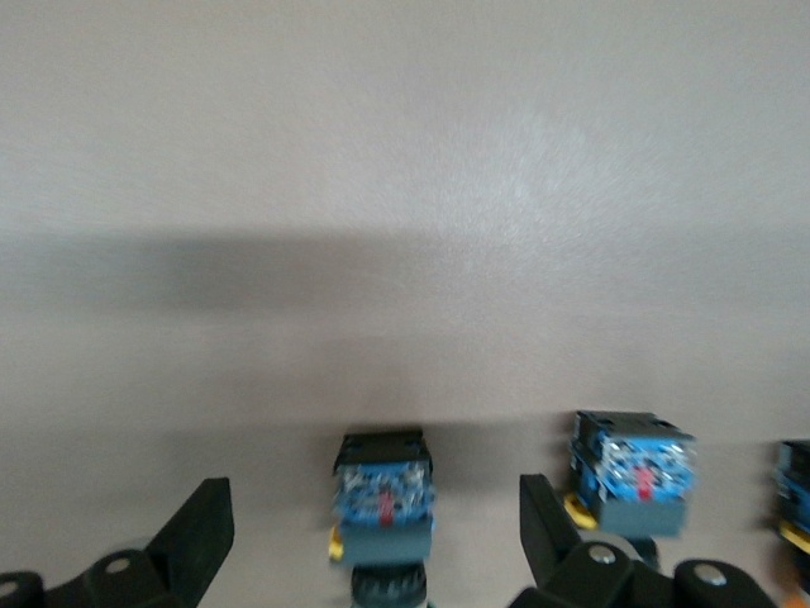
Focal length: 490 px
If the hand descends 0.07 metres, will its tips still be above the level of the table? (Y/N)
N.

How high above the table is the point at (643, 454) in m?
0.024 metres.

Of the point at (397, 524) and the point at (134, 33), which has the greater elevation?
The point at (397, 524).

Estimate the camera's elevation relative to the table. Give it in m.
0.183 metres.

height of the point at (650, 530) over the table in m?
0.027 metres.

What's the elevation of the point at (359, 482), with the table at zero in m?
0.025 metres.

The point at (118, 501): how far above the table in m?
0.000 metres.

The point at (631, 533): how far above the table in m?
0.027 metres.

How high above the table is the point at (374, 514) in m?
0.028 metres.

